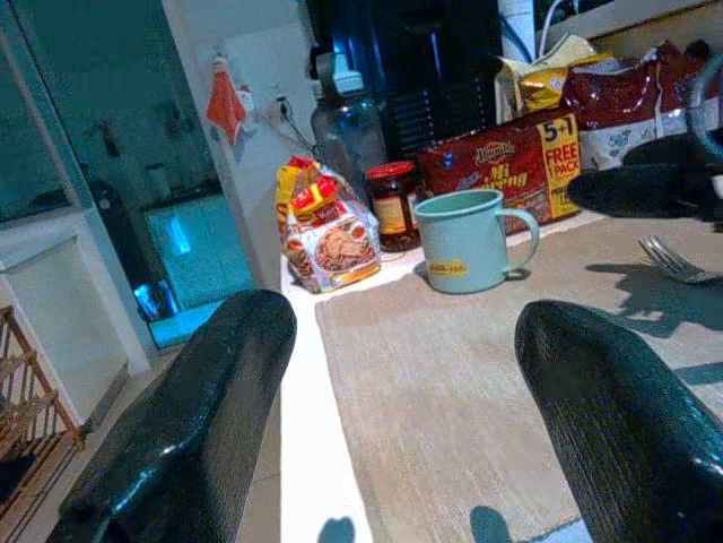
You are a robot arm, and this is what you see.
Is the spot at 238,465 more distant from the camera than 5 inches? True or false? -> False.
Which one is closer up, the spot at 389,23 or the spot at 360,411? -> The spot at 360,411.
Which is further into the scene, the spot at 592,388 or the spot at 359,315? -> The spot at 359,315.
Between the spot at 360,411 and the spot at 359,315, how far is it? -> 5.9 inches.
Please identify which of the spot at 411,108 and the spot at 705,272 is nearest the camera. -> The spot at 705,272.
